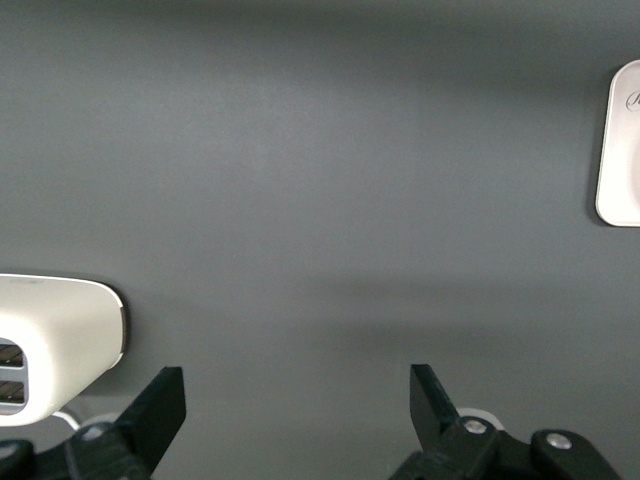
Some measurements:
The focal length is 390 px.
| sensor-to-point [349, 35] distance (centimeters) | 51.1 |
| point [125, 203] depth (centimeters) | 54.2 |
| viewer distance to point [213, 154] (centimeters) | 53.2 |
| range to point [536, 129] (centimeters) | 52.7 |
